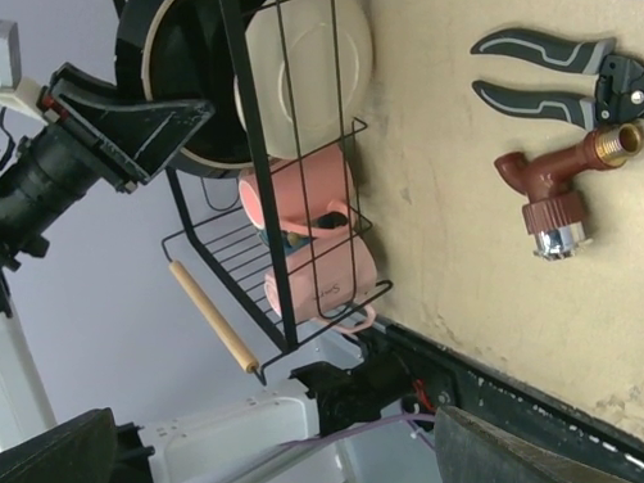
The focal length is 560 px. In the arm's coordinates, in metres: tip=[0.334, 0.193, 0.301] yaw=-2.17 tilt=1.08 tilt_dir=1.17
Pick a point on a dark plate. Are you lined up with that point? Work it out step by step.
Dark plate: pixel (172, 59)
Spot straight below the gripper: right of the image
Gap right in the image ~ -0.343 m
Gap up in the image ~ -0.110 m
Image right, in the arm's axes = (cos(yaw), sin(yaw)) = (cos(-2.17), sin(-2.17)) = (-0.564, -0.826)
Image up, in the arm's axes = (-sin(yaw), cos(yaw)) = (0.826, -0.564)
Move = gap right * image right + gap up * image up = -0.343 * (-0.564, -0.826) + (-0.110) * (0.826, -0.564) = (0.103, 0.345) m
Goal = tip + move = (0.334, 0.193) + (0.103, 0.345) = (0.437, 0.538) m
Distance to move = sqrt(0.103**2 + 0.345**2) = 0.360 m
Lined up (within 0.02 m)? 0.360 >= 0.02, so no
